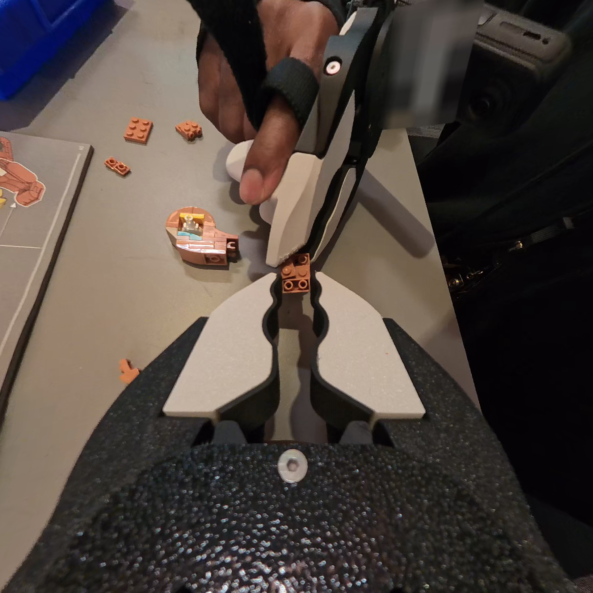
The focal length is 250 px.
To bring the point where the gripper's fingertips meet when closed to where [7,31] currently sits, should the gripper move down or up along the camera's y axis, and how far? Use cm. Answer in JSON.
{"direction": "up", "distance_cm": 16.8}

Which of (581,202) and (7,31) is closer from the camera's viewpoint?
(581,202)

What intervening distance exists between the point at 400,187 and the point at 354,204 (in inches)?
2.47

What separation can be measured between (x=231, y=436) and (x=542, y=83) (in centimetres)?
19.7

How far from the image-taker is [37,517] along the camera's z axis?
119 millimetres

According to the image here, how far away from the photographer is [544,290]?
6.30 inches

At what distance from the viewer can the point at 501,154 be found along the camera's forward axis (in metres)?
0.194

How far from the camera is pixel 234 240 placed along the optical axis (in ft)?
0.582

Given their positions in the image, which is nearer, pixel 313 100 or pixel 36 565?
pixel 36 565

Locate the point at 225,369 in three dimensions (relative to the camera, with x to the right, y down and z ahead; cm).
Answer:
(-2.1, 2.2, 7.3)

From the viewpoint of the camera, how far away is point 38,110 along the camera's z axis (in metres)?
0.198

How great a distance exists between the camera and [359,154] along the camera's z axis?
0.167 meters

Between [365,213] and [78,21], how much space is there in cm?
32.0

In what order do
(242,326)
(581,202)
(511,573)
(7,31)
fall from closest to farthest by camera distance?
(511,573), (242,326), (581,202), (7,31)

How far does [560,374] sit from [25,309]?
0.324m

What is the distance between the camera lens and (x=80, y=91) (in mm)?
214

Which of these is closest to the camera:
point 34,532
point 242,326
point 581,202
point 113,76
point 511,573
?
point 511,573

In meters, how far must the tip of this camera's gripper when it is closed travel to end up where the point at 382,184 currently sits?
0.175

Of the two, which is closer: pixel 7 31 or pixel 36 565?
pixel 36 565

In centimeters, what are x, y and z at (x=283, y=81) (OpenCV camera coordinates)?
(-0.6, -9.9, 11.4)

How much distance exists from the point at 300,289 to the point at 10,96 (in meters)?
0.279

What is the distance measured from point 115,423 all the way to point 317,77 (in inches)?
6.47

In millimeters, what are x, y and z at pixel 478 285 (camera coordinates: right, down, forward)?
(149, -9, 204)

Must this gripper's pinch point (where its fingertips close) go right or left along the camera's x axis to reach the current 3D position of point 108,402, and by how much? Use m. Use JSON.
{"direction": "left", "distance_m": 0.106}

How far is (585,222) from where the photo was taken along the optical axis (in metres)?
0.146

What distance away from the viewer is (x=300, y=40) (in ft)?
0.408

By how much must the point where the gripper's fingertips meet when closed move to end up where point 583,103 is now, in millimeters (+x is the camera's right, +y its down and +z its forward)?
(176, -107, 9)
